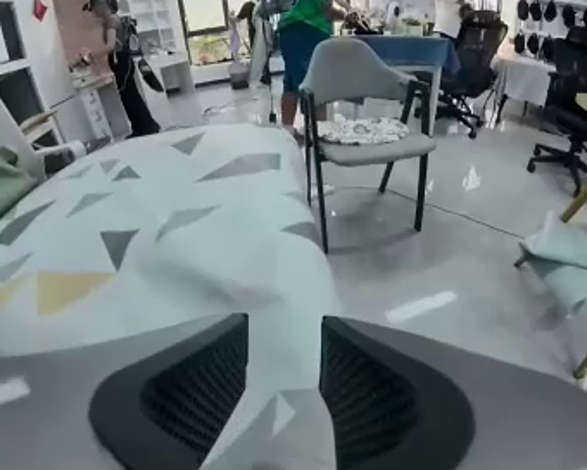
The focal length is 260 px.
- Which one is less deep in the scene, the surface at (413, 244) or the surface at (511, 88)? Answer in JSON.
- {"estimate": "surface at (413, 244)"}
- Which one is less deep in the scene, the surface at (389, 170) or the surface at (425, 251)? Answer in JSON.
- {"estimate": "surface at (425, 251)"}
- Which one is less deep in the scene, the surface at (170, 26) or the surface at (252, 107)? Answer in JSON.
- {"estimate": "surface at (252, 107)"}
- How far from the camera would you say the surface at (116, 99) is in m? A rough figure will do. Answer in JSON.
- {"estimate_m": 2.3}
- Report the point-to-point distance between the surface at (116, 99) and the surface at (425, 251). (in m) A rough figure will do. Answer in JSON.
- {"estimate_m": 3.3}
- How far apart, point to point, are the surface at (252, 107) and the surface at (413, 244) in m? A rough figure will do. Answer in JSON.
- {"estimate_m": 2.6}
